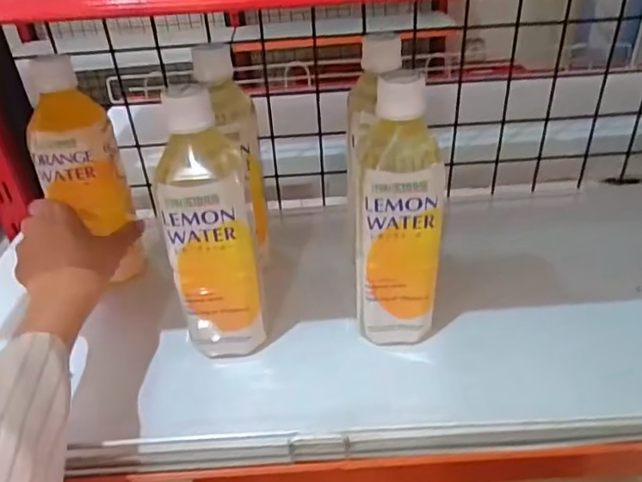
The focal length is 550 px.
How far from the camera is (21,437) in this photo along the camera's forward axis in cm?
27.2

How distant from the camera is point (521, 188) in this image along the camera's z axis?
64.0 centimetres

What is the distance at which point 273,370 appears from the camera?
41.9 centimetres

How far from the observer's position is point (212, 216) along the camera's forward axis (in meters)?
0.359

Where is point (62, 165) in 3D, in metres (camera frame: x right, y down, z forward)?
(-0.209, -0.061, 0.440)

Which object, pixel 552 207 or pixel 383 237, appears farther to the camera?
pixel 552 207

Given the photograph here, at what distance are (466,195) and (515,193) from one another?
0.056 m

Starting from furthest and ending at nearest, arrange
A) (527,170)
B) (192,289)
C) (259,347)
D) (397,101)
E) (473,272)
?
(473,272)
(527,170)
(259,347)
(192,289)
(397,101)

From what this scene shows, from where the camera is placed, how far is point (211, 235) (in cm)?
36.7

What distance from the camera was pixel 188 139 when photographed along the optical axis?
0.349 meters

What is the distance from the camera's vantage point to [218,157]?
1.151ft

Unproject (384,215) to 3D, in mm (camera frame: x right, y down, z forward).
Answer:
(42, -17, 366)

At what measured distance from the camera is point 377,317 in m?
0.418

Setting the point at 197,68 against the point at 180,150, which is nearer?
the point at 180,150

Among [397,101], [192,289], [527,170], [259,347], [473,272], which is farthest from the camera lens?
[473,272]

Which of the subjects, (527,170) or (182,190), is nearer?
(182,190)

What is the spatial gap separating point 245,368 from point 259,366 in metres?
0.011

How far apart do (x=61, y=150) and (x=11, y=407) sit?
0.225m

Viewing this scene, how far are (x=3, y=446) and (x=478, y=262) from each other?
55.9 centimetres

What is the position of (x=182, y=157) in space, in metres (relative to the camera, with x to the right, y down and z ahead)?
(-0.088, -0.053, 0.347)

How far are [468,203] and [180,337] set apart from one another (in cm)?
38.3

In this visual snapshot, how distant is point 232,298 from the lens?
39.7 centimetres

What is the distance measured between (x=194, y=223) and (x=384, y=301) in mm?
151
